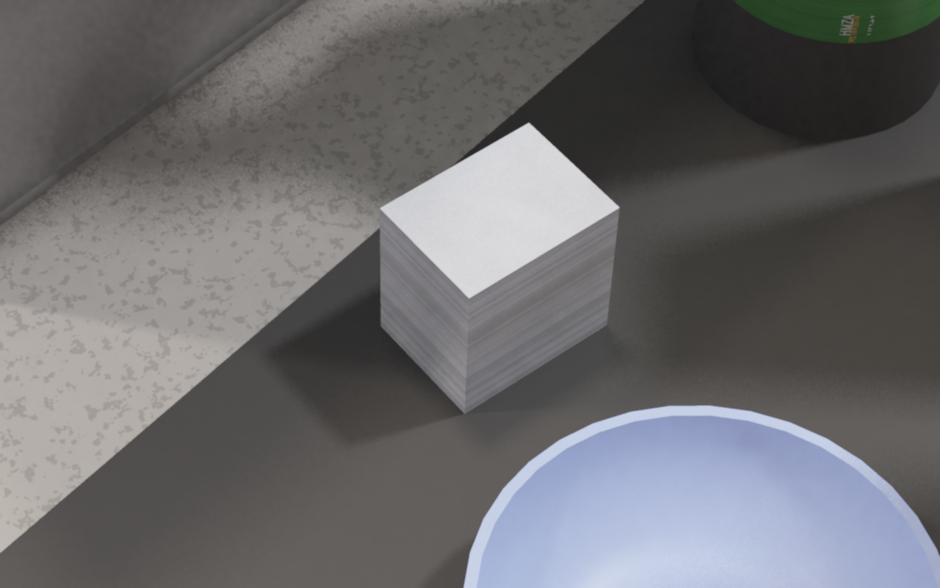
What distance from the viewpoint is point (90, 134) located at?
2.267 ft

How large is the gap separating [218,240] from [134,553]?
4.11 inches

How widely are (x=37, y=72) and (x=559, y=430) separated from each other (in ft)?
0.545

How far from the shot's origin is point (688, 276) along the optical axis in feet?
2.257

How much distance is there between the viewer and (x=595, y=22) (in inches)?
29.48

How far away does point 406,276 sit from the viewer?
2.112 ft

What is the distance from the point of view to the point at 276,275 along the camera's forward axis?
0.684m

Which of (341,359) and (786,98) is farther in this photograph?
(786,98)

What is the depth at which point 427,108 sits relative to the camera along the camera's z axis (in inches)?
28.54

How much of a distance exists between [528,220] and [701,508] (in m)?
0.086

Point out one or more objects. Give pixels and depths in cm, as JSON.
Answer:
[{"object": "block", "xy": [496, 266], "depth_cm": 62.5}]

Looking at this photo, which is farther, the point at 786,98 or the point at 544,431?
the point at 786,98

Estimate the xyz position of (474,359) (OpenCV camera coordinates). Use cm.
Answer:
(0.1, 1.7, 64.1)

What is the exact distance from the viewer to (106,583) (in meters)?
0.621

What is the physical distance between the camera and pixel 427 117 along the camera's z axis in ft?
2.371

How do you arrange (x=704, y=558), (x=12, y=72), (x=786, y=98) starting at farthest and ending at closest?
(x=786, y=98), (x=704, y=558), (x=12, y=72)

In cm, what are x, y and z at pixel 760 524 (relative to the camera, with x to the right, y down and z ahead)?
(7.4, 5.8, 62.5)

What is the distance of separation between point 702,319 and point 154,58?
0.546 ft
